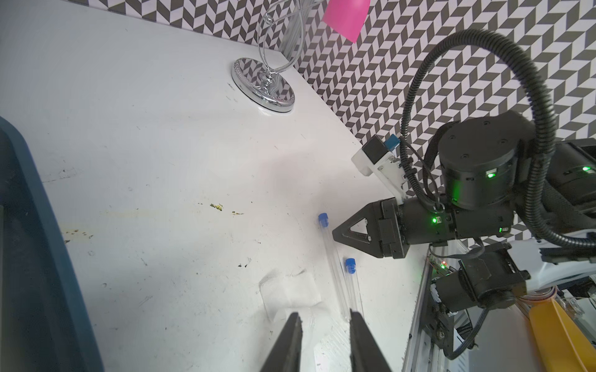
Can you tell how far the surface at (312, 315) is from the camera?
Measured from the camera, the surface at (312, 315) is 261 millimeters away.
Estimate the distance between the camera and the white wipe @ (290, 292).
Seen from the camera, the white wipe @ (290, 292) lies at a depth of 261 millimeters.
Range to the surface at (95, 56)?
The camera sees the surface at (95, 56) at a depth of 291 millimeters.
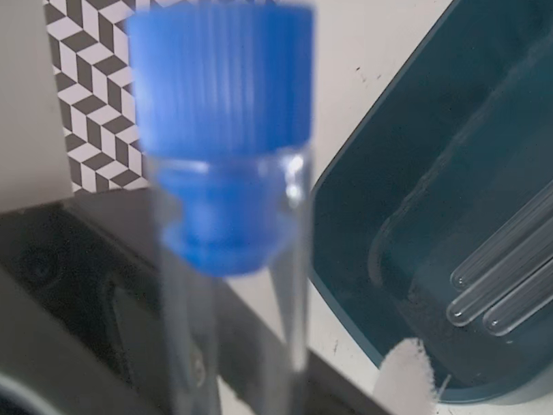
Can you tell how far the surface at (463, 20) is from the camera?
Measured from the camera, the surface at (463, 20) is 290 millimeters away.
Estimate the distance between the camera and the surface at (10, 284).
Seen from the camera, the surface at (10, 284) lies at a depth of 63 millimeters.
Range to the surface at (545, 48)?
The camera sees the surface at (545, 48) at a depth of 311 millimeters.
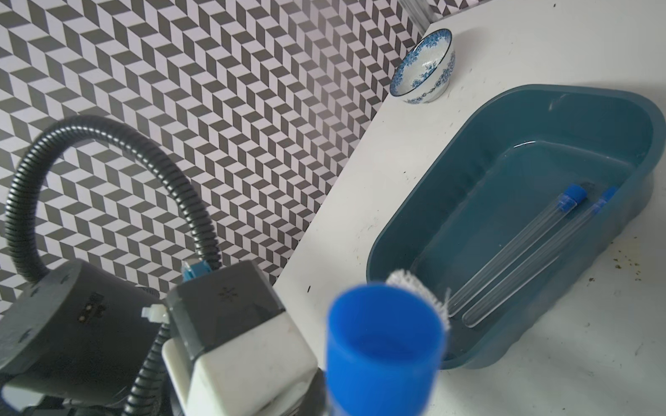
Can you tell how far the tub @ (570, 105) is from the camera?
Measured from the camera, the tub @ (570, 105) is 244 millimeters away.
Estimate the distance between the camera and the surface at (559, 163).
Seen from the camera, the surface at (559, 163) lies at a depth of 276 millimeters.
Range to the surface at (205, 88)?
The camera sees the surface at (205, 88) at a depth of 510 millimeters.
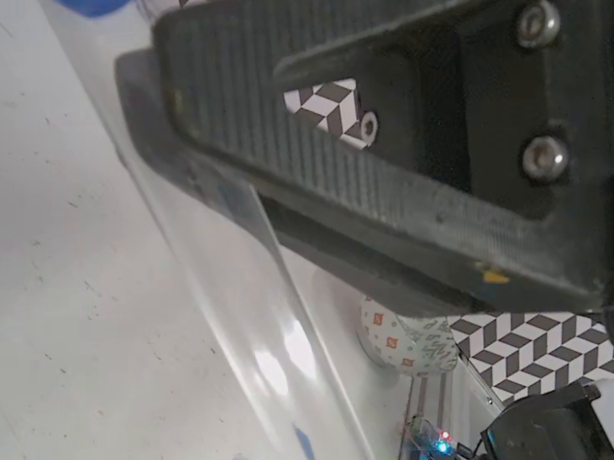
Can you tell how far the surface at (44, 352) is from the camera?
Measured from the camera, the surface at (44, 352) is 263 millimeters away.
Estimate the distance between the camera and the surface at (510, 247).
Seen from the camera, the surface at (510, 247) lies at a depth of 90 millimeters.
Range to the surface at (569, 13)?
The camera sees the surface at (569, 13) at a depth of 97 millimeters.
